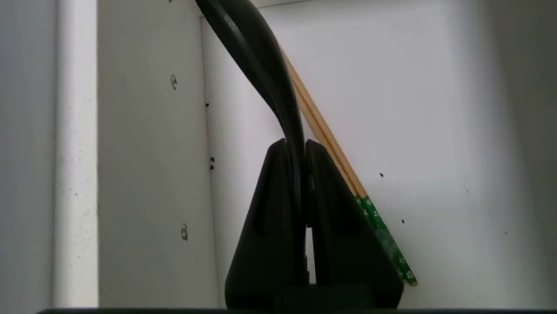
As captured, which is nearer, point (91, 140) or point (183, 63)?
point (91, 140)

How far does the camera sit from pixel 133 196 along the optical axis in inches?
5.06

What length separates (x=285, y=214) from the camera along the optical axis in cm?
8.1

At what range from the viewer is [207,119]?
0.817 ft

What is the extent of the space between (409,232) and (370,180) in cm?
4.9

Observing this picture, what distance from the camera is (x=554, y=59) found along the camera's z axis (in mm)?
218

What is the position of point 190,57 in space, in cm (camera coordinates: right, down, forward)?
(-6.8, -7.8, 22.3)

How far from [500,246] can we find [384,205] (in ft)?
0.28

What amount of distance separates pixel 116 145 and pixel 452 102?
0.24 meters

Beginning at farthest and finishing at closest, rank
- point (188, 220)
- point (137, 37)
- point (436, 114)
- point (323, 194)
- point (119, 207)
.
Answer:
point (436, 114) → point (188, 220) → point (137, 37) → point (119, 207) → point (323, 194)

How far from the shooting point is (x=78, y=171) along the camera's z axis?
105mm

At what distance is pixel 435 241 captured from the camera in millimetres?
213

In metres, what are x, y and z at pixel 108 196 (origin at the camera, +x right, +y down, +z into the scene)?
(-0.066, 0.016, 0.111)

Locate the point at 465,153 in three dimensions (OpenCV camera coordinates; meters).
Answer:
(0.146, -0.003, 0.219)

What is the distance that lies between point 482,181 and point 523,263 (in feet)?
0.21

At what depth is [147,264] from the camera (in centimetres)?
13.4

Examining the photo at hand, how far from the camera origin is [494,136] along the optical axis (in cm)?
21.7

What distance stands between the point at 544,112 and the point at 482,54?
2.46 inches

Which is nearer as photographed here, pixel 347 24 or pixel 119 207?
pixel 119 207

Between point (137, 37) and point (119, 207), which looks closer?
point (119, 207)

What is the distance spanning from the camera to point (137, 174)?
0.13 m

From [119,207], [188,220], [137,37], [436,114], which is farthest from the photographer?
[436,114]

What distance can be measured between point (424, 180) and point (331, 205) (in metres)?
0.17
